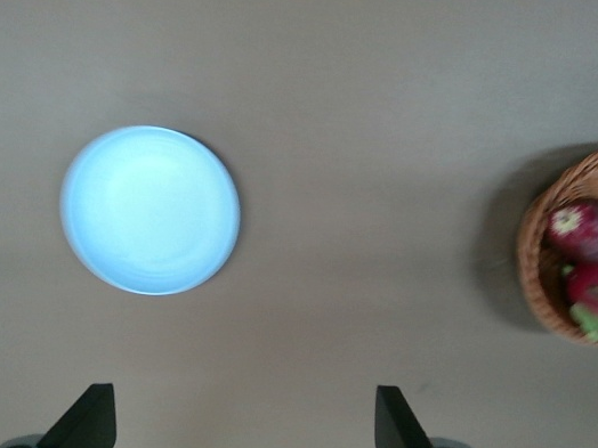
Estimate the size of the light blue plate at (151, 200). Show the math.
Actual size ~ 20.4 cm
Edges: (61, 210), (239, 210)
Apparent size = 239 - 61 = 178 px
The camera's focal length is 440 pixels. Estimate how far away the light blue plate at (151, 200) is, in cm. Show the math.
Depth = focal length * actual size / apparent size = 440 * 20.4 / 178 = 50.4 cm
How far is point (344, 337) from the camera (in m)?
0.59
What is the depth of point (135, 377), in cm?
58.3
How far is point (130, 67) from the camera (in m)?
0.50
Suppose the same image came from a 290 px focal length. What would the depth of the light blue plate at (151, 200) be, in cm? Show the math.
Depth = focal length * actual size / apparent size = 290 * 20.4 / 178 = 33.2 cm
